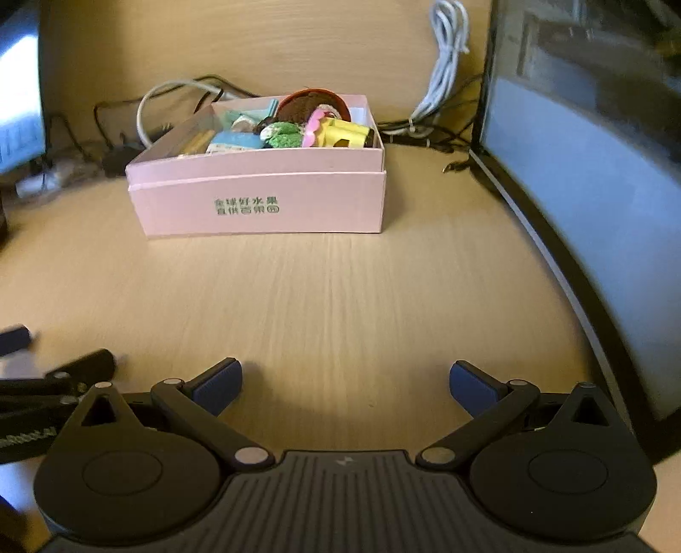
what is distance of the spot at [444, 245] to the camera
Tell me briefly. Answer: 228 mm, roughly.
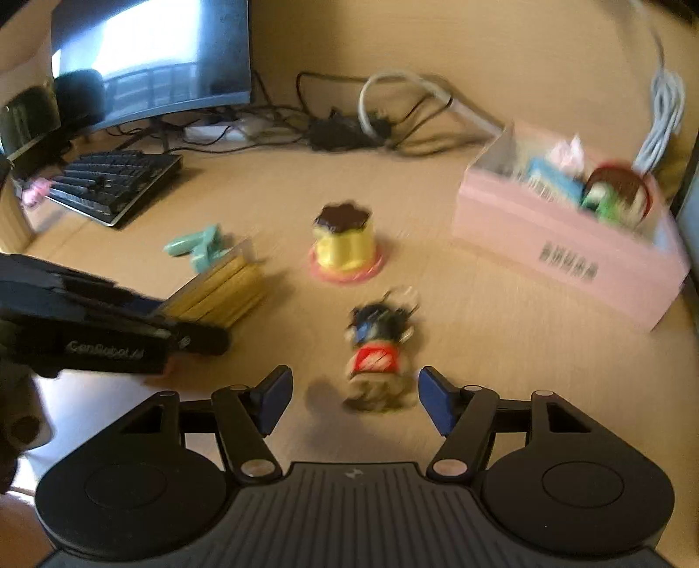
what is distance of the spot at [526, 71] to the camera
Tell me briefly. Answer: 286 mm, roughly.
